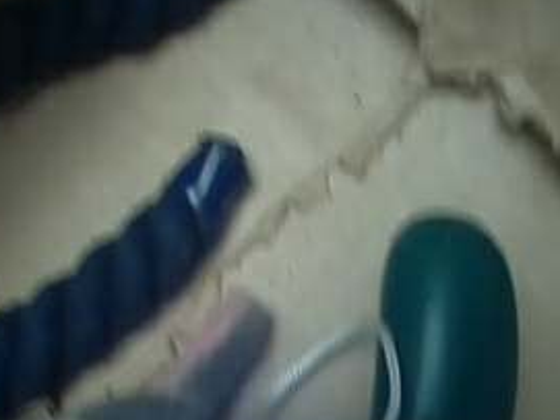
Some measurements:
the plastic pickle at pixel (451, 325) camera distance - 0.12 metres
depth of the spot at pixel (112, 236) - 0.13 metres
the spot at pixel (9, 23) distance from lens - 0.13 metres
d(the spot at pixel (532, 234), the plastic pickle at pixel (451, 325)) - 0.03 metres
